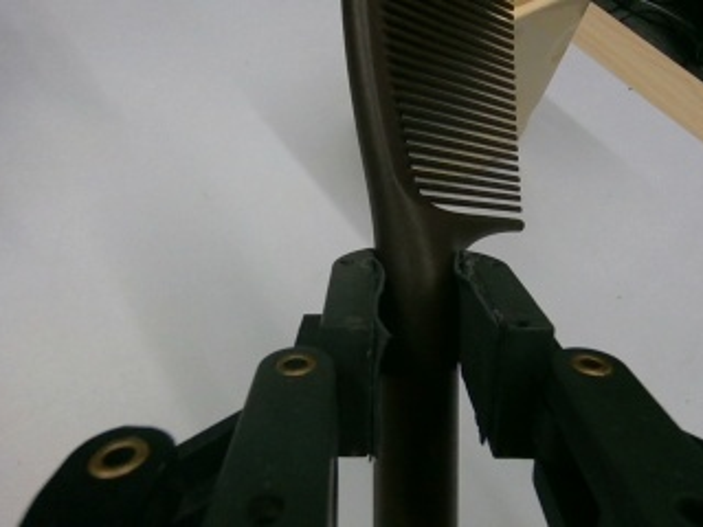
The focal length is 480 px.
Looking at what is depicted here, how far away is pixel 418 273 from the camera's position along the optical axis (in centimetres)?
9.7

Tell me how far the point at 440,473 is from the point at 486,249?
180mm

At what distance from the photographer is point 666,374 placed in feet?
0.741

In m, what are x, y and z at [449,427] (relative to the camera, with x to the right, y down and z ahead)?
(0.019, 0.032, 0.093)

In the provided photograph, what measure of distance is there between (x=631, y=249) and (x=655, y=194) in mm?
50

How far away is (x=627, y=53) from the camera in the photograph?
0.389 metres

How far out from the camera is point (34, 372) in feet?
0.691

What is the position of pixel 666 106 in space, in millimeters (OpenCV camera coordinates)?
(249, -124, 361)

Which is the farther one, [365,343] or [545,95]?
[545,95]

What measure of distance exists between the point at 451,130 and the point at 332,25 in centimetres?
27.3

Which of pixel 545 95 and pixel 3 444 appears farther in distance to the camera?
pixel 545 95

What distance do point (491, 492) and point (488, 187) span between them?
139mm

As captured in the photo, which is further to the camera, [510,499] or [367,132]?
[510,499]

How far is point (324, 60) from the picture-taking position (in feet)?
1.071

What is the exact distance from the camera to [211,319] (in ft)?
0.746

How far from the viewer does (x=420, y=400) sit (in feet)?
0.303

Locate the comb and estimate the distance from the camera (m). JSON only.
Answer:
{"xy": [440, 132], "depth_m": 0.112}

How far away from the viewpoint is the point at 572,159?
0.295 m
